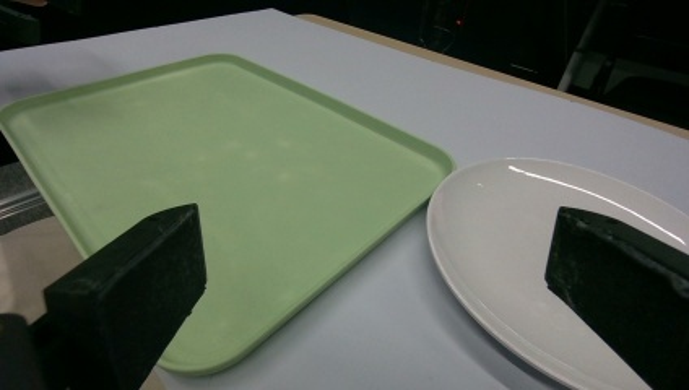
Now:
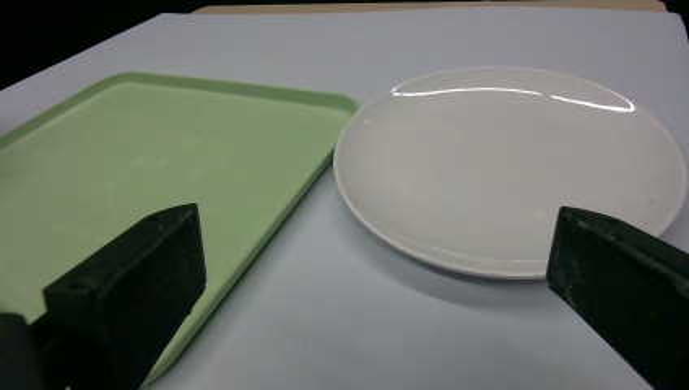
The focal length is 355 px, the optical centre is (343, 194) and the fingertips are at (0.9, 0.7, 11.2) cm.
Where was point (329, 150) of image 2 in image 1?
[424, 198]
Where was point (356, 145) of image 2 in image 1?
[451, 203]
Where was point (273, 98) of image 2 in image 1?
[371, 128]
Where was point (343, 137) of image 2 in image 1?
[440, 190]
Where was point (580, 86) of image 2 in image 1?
[675, 218]
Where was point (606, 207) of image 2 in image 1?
out of view
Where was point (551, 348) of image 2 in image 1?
out of view
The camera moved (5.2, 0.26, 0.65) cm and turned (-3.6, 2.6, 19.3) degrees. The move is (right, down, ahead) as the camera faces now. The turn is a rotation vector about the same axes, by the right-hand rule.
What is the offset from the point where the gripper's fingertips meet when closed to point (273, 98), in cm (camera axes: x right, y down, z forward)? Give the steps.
Same point in image 1: (371, 128)
Lens distortion: small
With the camera's turn undone = (371, 128) rotated by (3.6, -2.6, -19.3) degrees = (328, 102)
Disparity in x = 328 - 273 = 55 px
Pixels from centre = 328 - 343 = -15 px
Depth = (focal length × move right - pixels from centre × move ahead) / disparity = (355 × 5.2 - (-15) × 0.65) / 55 = (1846 - (-9.75)) / 55 = 1855.75 / 55 = 33.7 cm
Right of the camera = (x - centre x) × depth / focal length = (273 - 343) × 33.7 / 355 = -6.6 cm
Down from the camera = (y - centre y) × depth / focal length = (98 - 194) × 33.7 / 355 = -9.1 cm
Offset = (right, down, depth) - fingertips = (-6.6, -9.1, 33.7) - (0.9, 0.7, 11.2) = (-7.5, -9.8, 22.5) cm
Between the fingers? no
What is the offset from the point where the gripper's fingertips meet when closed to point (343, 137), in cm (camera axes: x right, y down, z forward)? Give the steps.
Same point in image 1: (440, 190)
Lens distortion: small
With the camera's turn undone = (440, 190) rotated by (3.6, -2.6, -19.3) degrees = (413, 139)
Disparity in x = 413 - 343 = 70 px
Pixels from centre = 413 - 343 = 70 px
Depth = (focal length × move right - pixels from centre × move ahead) / disparity = (355 × 5.2 - 70 × 0.65) / 70 = (1846 - 45.5) / 70 = 1800.5 / 70 = 25.7 cm
Right of the camera = (x - centre x) × depth / focal length = (343 - 343) × 25.7 / 355 = 0.0 cm
Down from the camera = (y - centre y) × depth / focal length = (137 - 194) × 25.7 / 355 = -4.1 cm
Offset = (right, down, depth) - fingertips = (0.0, -4.1, 25.7) - (0.9, 0.7, 11.2) = (-0.9, -4.8, 14.5) cm
Between the fingers? no
